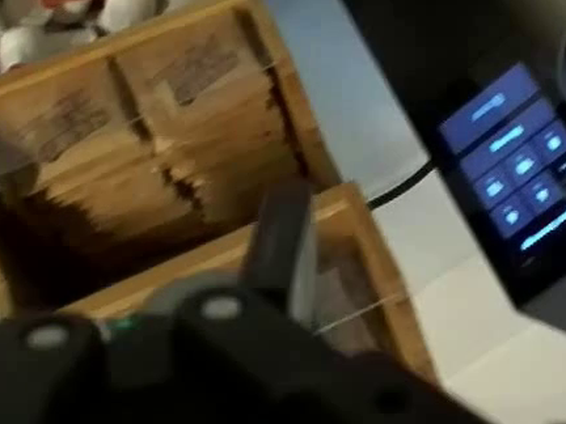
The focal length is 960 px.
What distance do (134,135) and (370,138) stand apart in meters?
0.41

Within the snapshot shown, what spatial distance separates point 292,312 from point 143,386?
2.4 centimetres

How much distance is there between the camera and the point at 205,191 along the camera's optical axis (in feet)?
1.74

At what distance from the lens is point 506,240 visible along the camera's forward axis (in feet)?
1.47

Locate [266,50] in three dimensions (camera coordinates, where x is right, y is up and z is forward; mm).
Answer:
(-8, 80, 472)

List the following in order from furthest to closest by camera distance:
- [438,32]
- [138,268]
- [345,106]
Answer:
1. [345,106]
2. [138,268]
3. [438,32]

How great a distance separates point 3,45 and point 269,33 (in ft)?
0.59

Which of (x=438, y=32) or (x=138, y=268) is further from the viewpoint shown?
(x=138, y=268)

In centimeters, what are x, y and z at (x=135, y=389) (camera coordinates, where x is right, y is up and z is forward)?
(-1.6, -2.0, 11.5)

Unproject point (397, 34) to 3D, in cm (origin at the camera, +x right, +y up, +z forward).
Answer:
(6.3, 9.8, 52.0)

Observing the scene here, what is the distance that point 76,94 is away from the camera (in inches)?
18.91

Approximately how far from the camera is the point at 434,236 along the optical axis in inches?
40.70

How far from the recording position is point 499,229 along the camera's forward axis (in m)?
0.45

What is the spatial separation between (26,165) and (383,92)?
1.332 feet

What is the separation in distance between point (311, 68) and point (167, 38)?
0.29m

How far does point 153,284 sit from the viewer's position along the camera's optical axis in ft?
1.33

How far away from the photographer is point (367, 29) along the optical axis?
533mm

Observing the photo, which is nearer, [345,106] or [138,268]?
[138,268]

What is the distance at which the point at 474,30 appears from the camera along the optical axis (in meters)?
0.49

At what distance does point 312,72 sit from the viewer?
2.509 feet

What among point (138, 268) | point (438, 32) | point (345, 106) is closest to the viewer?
point (438, 32)

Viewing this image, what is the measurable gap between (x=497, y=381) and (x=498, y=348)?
37 mm
